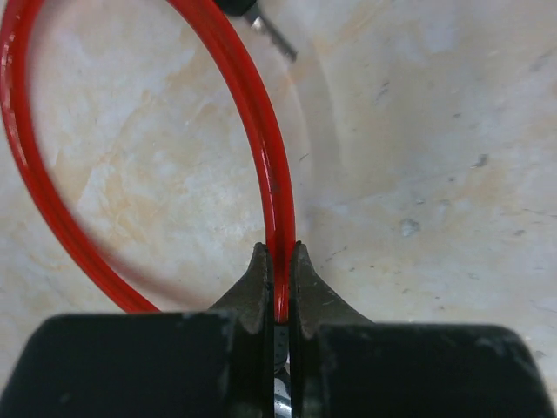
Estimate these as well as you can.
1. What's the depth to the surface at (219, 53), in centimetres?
Around 14.8 centimeters
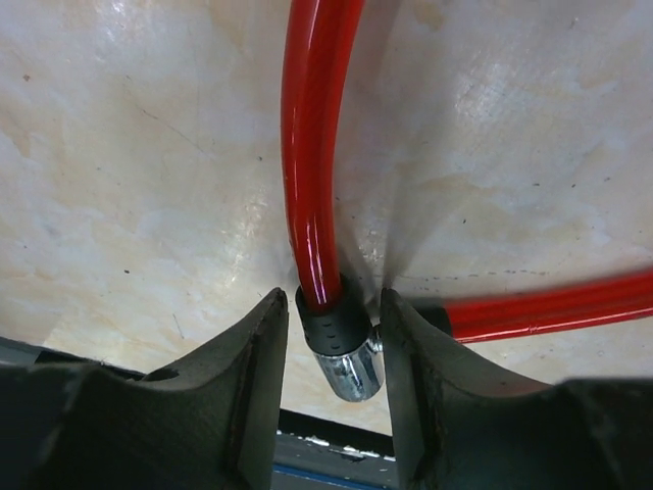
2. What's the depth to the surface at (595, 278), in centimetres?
Around 13.5 centimeters
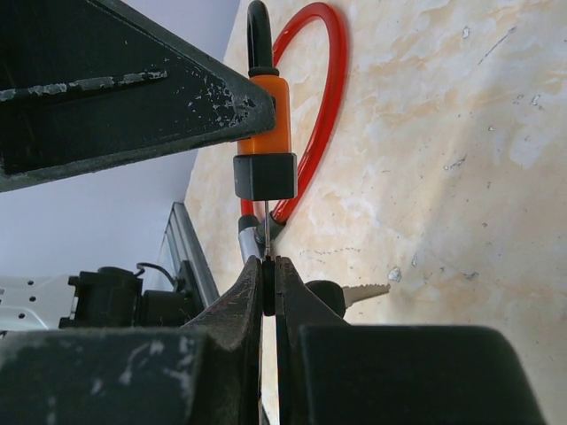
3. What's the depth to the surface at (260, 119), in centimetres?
Around 11.1 centimeters
